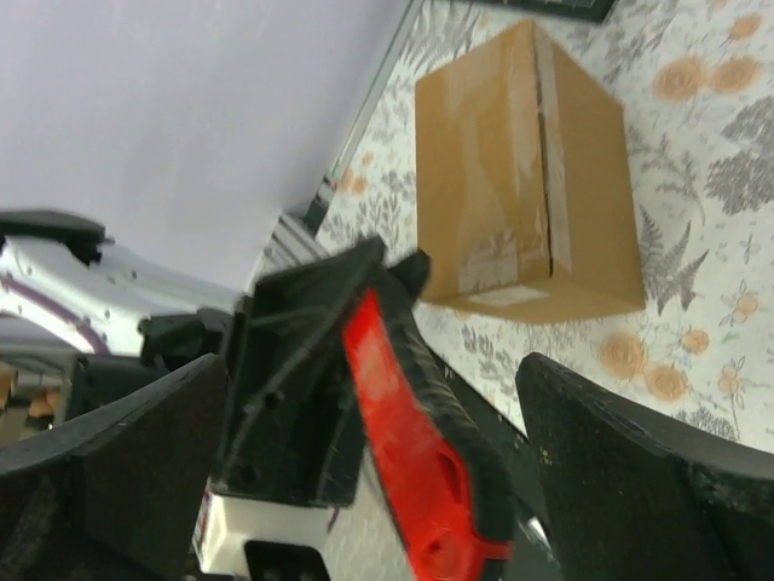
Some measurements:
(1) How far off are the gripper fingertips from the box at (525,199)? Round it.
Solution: The gap between the jaw tips and the box at (525,199) is about 24 cm.
